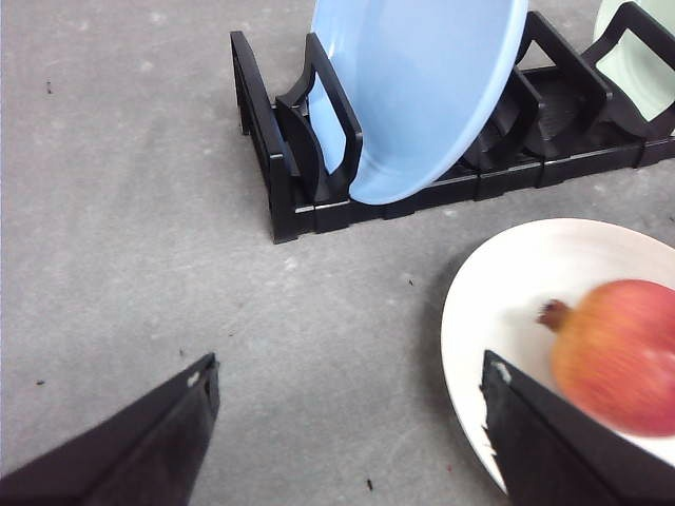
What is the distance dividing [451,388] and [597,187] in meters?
0.228

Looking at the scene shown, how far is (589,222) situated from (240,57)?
0.836 ft

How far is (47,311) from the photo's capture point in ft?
0.921

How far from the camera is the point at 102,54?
41.7cm

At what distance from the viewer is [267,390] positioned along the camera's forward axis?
268 millimetres

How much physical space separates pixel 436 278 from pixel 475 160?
97 mm

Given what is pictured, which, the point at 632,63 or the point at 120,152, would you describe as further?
the point at 632,63

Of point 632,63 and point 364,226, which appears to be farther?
point 632,63

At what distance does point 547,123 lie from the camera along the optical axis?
0.399 m

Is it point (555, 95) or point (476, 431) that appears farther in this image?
point (555, 95)

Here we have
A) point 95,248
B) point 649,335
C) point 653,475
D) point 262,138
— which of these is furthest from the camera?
point 95,248

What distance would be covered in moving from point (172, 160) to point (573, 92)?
0.346 m

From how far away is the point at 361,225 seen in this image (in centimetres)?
34.0

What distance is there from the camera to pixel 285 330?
289 mm

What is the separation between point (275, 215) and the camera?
0.304 m

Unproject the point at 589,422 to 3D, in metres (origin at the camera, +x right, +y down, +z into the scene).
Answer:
(0.045, 0.032, 0.092)

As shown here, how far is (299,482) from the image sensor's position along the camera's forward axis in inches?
9.59

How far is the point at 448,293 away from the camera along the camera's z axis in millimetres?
287

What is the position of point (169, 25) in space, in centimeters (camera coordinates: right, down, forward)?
(-16.9, -21.1, 44.9)

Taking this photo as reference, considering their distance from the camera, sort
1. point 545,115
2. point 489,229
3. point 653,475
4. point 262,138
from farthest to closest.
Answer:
point 545,115
point 489,229
point 262,138
point 653,475

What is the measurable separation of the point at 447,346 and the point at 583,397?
7.1cm

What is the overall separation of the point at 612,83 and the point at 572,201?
0.132 metres

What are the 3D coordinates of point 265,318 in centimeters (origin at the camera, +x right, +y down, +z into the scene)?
(-5.2, 4.0, 29.2)
